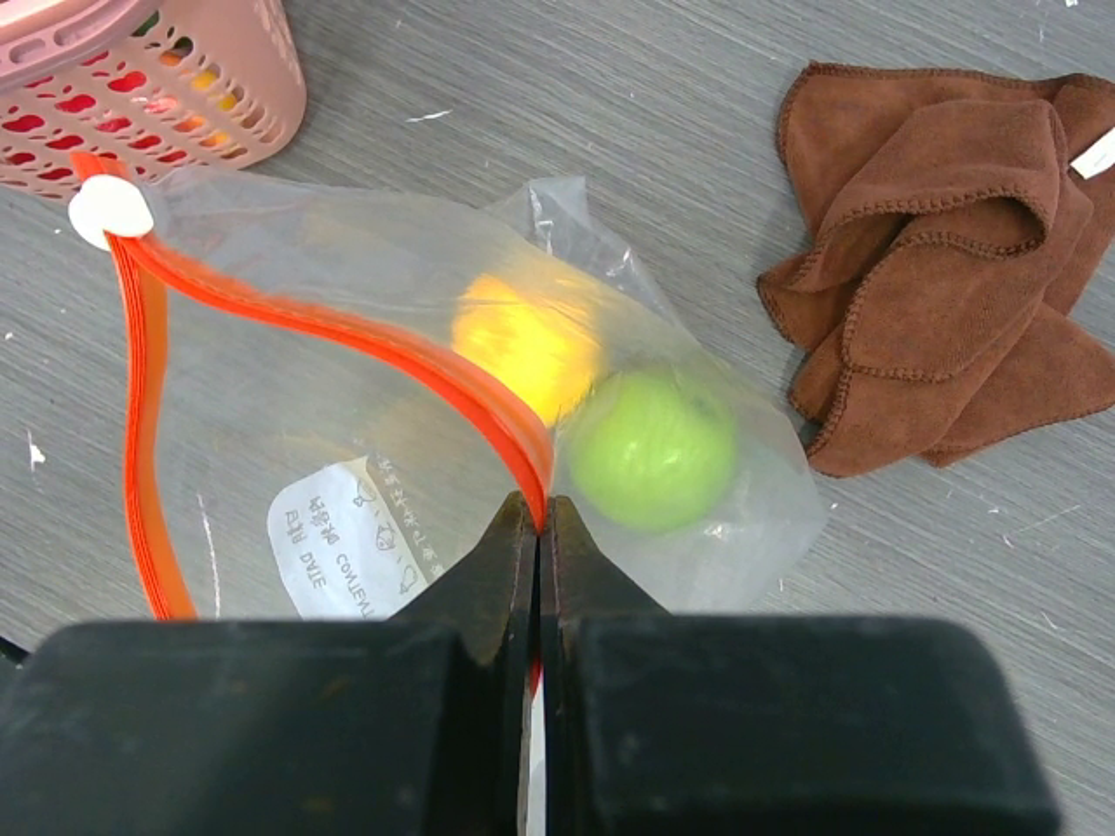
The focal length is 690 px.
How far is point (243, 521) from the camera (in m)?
0.379
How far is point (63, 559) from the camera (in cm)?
38.1
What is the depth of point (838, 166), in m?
0.366
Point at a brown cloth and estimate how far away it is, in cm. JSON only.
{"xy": [962, 239], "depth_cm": 30.5}
